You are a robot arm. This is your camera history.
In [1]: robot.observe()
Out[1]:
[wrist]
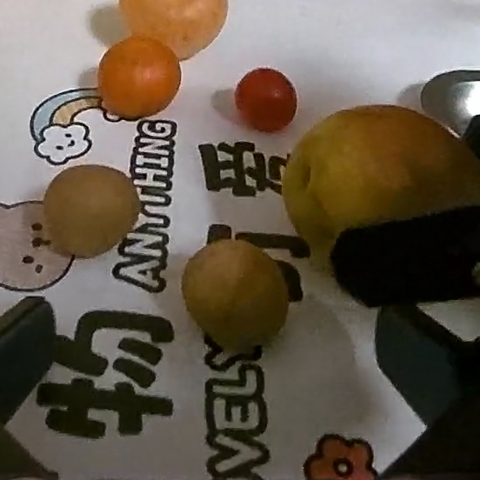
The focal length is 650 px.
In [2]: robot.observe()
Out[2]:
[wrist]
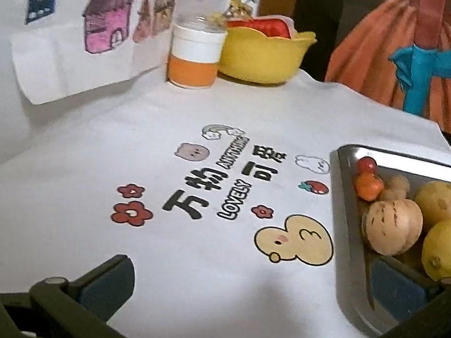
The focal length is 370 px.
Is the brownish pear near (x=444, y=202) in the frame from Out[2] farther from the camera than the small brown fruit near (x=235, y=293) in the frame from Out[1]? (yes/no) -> yes
